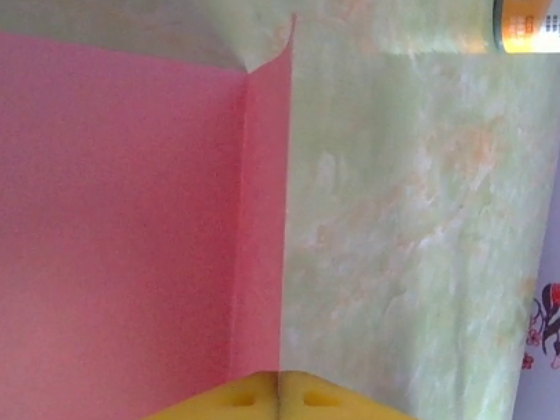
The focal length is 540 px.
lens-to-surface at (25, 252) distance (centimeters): 11.7
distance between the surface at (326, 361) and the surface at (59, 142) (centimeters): 16.2
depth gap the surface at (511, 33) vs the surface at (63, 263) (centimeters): 22.8
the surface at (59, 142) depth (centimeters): 12.0
